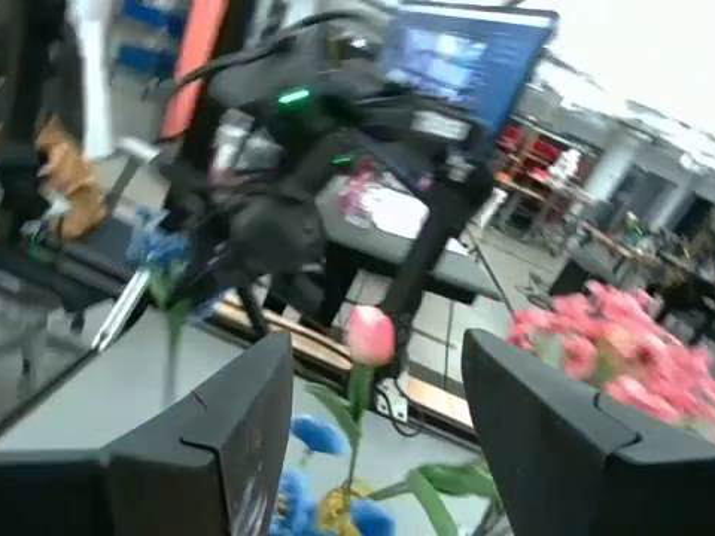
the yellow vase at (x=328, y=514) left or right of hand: left
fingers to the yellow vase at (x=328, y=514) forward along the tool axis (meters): 0.26
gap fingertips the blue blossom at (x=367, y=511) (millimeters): 149
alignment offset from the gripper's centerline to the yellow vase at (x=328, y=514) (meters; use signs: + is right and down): [-0.01, 0.33]
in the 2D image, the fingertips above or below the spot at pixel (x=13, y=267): below
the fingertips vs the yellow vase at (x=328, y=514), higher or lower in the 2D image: higher
